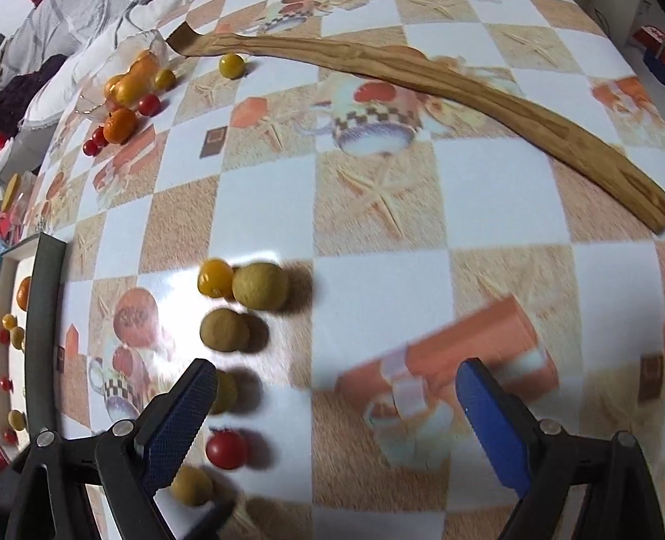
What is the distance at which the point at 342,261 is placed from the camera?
0.498ft

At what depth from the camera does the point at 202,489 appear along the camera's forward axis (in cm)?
12.6

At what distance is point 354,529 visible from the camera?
4.56 inches

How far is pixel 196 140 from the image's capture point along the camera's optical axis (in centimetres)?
20.6

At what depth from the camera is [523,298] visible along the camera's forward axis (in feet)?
0.406

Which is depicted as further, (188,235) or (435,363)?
(188,235)

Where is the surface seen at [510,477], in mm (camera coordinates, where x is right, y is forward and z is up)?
(47, 60, -55)

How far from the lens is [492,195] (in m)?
0.139

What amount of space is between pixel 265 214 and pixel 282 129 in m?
0.061

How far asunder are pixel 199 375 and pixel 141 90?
295 mm

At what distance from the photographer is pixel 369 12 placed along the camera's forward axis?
0.200 m

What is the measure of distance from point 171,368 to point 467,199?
0.190 meters

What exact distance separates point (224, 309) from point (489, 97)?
0.184 m

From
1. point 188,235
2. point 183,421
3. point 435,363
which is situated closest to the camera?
point 183,421

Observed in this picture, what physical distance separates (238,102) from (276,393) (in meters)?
0.201

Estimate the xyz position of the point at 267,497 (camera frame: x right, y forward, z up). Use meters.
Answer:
(-0.035, 0.131, -0.120)

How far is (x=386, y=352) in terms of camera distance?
0.445 feet

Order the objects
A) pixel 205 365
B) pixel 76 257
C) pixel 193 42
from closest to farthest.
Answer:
pixel 205 365, pixel 76 257, pixel 193 42

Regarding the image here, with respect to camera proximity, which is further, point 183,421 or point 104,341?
point 104,341

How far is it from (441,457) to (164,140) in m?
0.290

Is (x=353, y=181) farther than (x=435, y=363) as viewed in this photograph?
Yes

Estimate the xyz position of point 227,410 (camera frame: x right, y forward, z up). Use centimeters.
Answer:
(-5.6, 14.9, -7.4)

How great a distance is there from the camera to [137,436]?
6.3cm
